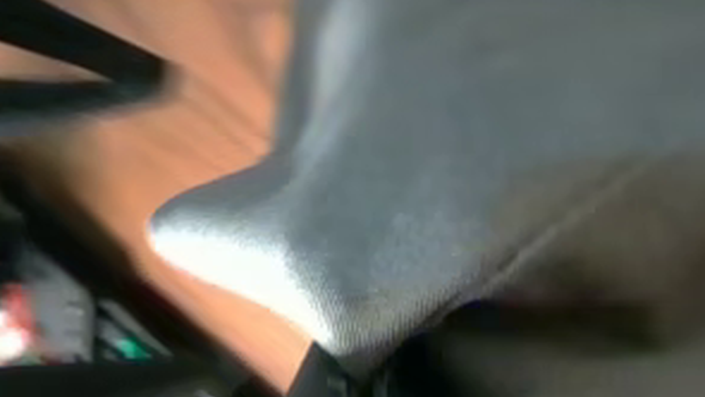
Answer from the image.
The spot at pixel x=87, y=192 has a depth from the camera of 426 millimeters.
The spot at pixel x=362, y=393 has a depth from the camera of 79 millimeters.
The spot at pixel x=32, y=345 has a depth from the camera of 442 millimeters.
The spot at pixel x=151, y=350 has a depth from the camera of 398 millimeters.
